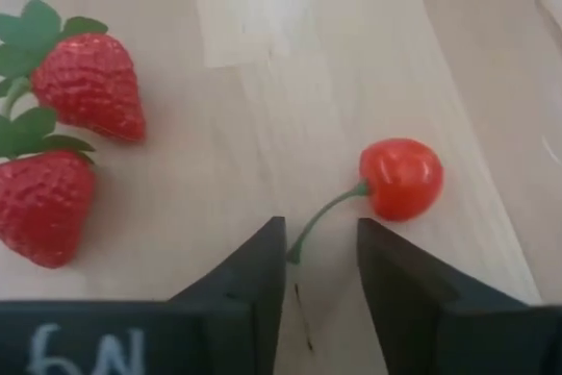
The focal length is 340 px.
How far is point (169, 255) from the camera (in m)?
0.11
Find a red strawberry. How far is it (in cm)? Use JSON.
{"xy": [26, 197], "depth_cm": 8.8}
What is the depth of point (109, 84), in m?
0.10
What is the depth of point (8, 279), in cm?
10.5
